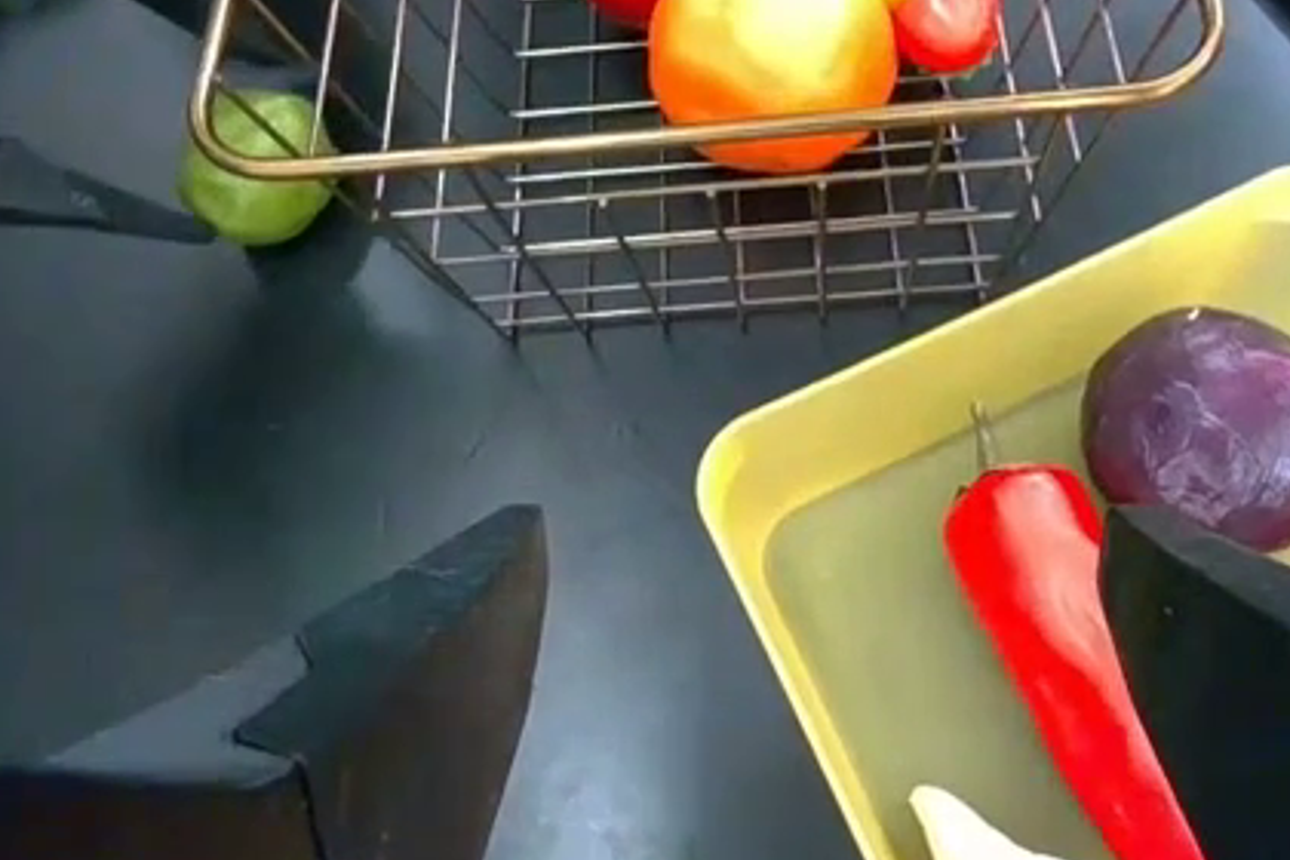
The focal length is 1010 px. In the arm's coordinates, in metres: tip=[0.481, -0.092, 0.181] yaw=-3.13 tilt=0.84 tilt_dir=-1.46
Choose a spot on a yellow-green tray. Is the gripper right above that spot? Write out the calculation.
Yellow-green tray: pixel (806, 471)
Where the gripper would land: (870, 759)
Offset right in the picture ≈ -0.014 m
Offset up in the picture ≈ 0.071 m
Picture right, in the arm's axes = (cos(yaw), sin(yaw)) = (cos(-3.13), sin(-3.13)) = (-1.000, -0.012)
Picture up, in the arm's axes = (-sin(yaw), cos(yaw)) = (0.012, -1.000)
Move = offset right × picture right + offset up × picture up = -0.014 × (-1.000, -0.012) + 0.071 × (0.012, -1.000) = (0.015, -0.071) m
Target = tip + move = (0.481, -0.092) + (0.015, -0.071) = (0.496, -0.163) m
Distance to move = √(0.015² + (-0.071)²) = 0.073 m
Lined up (within 0.02 m)? 0.073 ≥ 0.02, so no
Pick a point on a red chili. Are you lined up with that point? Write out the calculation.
Red chili: pixel (1051, 646)
Where the gripper would land: (870, 759)
Offset right in the picture ≈ 0.046 m
Offset up in the picture ≈ 0.022 m
Picture right, in the arm's axes = (cos(yaw), sin(yaw)) = (cos(-3.13), sin(-3.13)) = (-1.000, -0.012)
Picture up, in the arm's axes = (-sin(yaw), cos(yaw)) = (0.012, -1.000)
Move = offset right × picture right + offset up × picture up = 0.046 × (-1.000, -0.012) + 0.022 × (0.012, -1.000) = (-0.046, -0.023) m
Target = tip + move = (0.481, -0.092) + (-0.046, -0.023) = (0.435, -0.115) m
Distance to move = √((-0.046)² + (-0.023)²) = 0.051 m
Lined up (within 0.02 m)? 0.051 ≥ 0.02, so no
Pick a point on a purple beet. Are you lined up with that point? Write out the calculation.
Purple beet: pixel (1214, 428)
Where the gripper would land: (870, 759)
Offset right in the picture ≈ 0.086 m
Offset up in the picture ≈ 0.067 m
Picture right, in the arm's axes = (cos(yaw), sin(yaw)) = (cos(-3.13), sin(-3.13)) = (-1.000, -0.012)
Picture up, in the arm's axes = (-sin(yaw), cos(yaw)) = (0.012, -1.000)
Move = offset right × picture right + offset up × picture up = 0.086 × (-1.000, -0.012) + 0.067 × (0.012, -1.000) = (-0.085, -0.068) m
Target = tip + move = (0.481, -0.092) + (-0.085, -0.068) = (0.396, -0.160) m
Distance to move = √((-0.085)² + (-0.068)²) = 0.109 m
Lined up (within 0.02 m)? 0.109 ≥ 0.02, so no
